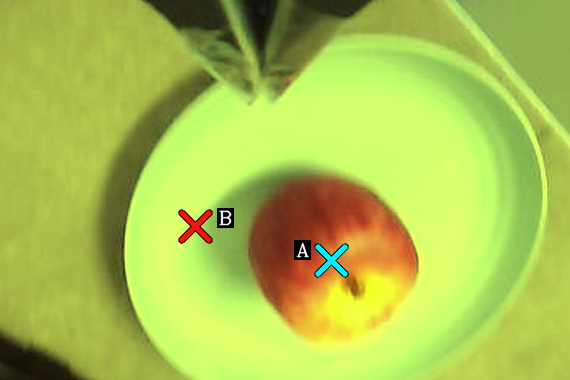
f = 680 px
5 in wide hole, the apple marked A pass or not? Yep
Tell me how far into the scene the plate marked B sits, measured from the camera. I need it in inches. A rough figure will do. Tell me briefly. Roughly 13 in.
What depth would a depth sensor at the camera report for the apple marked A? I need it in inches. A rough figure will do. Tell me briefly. 11 in or so.
